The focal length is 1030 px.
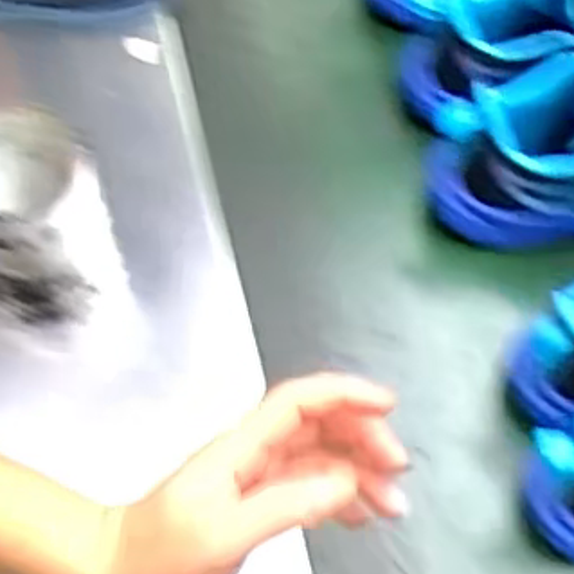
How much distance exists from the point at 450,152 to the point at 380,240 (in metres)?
0.107

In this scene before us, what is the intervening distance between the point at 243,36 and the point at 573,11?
0.270 metres

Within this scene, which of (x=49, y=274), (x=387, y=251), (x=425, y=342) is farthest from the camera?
(x=387, y=251)

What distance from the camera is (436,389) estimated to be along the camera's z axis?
2.193 feet

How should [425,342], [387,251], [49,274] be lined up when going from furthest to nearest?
1. [387,251]
2. [425,342]
3. [49,274]

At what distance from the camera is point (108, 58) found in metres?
0.778

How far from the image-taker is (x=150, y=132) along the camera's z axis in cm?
75.3

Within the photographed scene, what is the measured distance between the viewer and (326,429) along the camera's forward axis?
1.328ft

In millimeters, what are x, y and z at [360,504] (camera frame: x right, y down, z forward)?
(31, 89, 428)

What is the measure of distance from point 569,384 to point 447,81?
242 millimetres

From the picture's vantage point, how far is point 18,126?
2.055 feet

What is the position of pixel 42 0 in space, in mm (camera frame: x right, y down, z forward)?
(-186, -218, 775)

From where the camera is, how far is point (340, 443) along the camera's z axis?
1.336 ft

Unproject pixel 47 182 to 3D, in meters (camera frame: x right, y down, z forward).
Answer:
(-0.144, -0.063, 0.620)

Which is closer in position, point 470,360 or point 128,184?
point 470,360

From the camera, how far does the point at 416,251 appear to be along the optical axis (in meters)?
0.756

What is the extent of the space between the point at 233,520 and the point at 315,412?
0.168 ft

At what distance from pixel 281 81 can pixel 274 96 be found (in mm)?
13

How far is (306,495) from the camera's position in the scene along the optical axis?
1.247 feet

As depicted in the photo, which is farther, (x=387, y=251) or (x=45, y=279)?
(x=387, y=251)

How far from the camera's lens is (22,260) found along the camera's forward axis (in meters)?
0.611

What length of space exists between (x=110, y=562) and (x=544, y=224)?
41.1cm

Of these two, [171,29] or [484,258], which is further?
[171,29]
